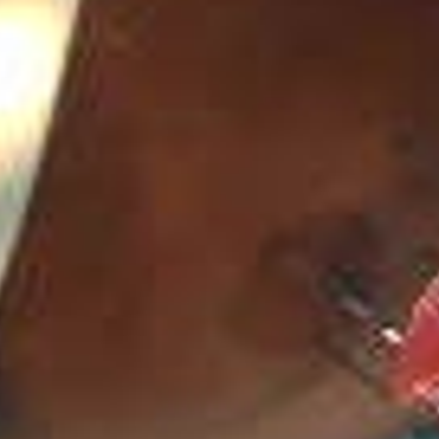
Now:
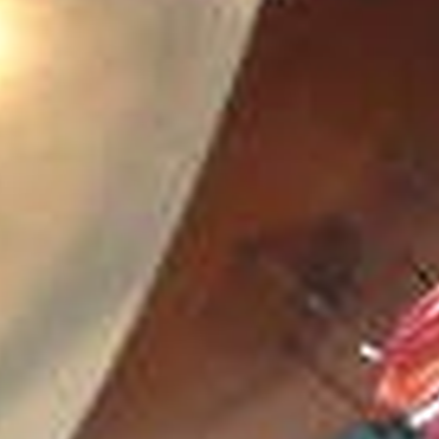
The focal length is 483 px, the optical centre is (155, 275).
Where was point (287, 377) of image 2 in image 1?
[325, 380]
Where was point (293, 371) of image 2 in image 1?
[331, 373]
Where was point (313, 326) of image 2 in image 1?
[348, 327]
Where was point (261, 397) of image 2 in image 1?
[296, 398]
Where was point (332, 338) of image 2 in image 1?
[368, 339]
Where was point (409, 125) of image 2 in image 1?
[422, 118]
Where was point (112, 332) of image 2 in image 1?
[31, 120]
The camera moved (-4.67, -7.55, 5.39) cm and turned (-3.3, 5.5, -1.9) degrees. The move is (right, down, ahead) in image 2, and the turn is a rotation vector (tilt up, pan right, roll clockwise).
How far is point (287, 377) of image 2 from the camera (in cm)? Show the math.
Match in image 1: (325, 380)
Lens distortion: too large to triangulate
Depth by eye ≈ 164.5 cm
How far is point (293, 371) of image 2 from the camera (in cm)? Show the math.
Match in image 1: (331, 373)
Lens distortion: too large to triangulate
Depth by eye ≈ 162.9 cm
